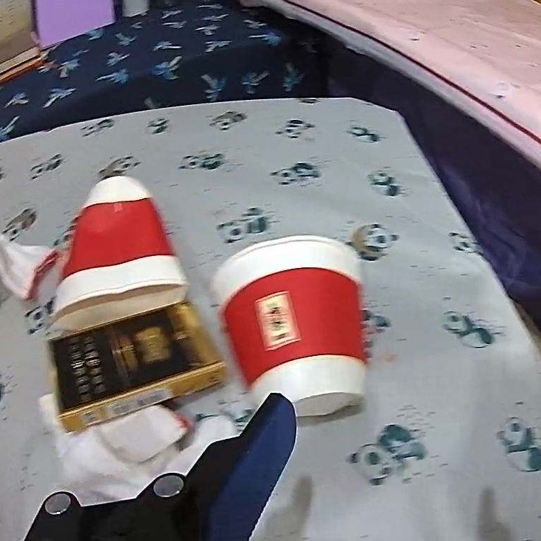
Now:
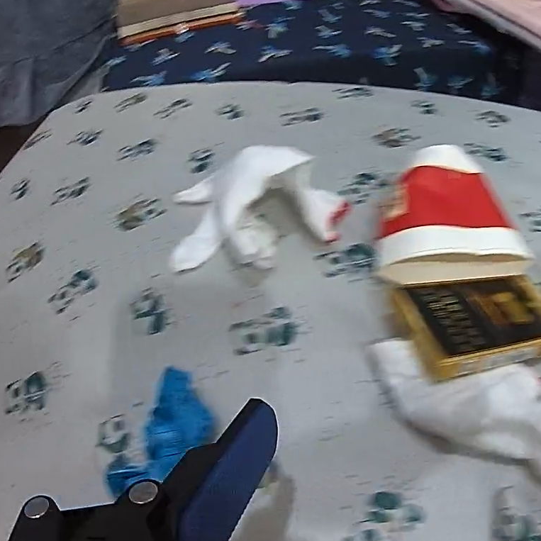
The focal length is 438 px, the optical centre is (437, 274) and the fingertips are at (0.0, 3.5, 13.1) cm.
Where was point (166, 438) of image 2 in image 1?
out of view
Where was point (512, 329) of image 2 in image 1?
[142, 370]
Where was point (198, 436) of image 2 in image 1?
out of view
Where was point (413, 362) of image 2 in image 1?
[60, 415]
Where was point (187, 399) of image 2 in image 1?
out of view
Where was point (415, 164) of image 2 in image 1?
[86, 205]
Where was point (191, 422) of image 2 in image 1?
out of view
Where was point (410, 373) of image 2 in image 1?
[57, 425]
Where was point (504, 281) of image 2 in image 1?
[164, 311]
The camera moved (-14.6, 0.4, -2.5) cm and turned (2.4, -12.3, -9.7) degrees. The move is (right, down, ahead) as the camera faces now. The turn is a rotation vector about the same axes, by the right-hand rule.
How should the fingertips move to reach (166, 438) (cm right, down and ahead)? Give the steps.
Same point in image 1: out of view, so can't triangulate
Depth by eye: about 14.6 cm
Right of the camera: about -11.2 cm
Down from the camera: about 6.8 cm
Offset = (right, down, depth) - fingertips = (-11.2, 6.8, 14.6) - (0.0, 3.5, 13.1) = (-11.2, 3.3, 1.5) cm
Between the fingers? no
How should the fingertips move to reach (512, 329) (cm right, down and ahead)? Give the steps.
Same point in image 1: (142, 370)
Lens distortion: too large to triangulate
Depth by eye: about 21.9 cm
Right of the camera = (x - centre x) * depth / focal length = (512 - 437) * 21.9 / 438 = 3.8 cm
Down from the camera = (y - centre y) * depth / focal length = (329 - 274) * 21.9 / 438 = 2.8 cm
Offset = (right, down, depth) - fingertips = (3.8, 2.8, 21.9) - (0.0, 3.5, 13.1) = (3.8, -0.7, 8.8) cm
Between the fingers? no
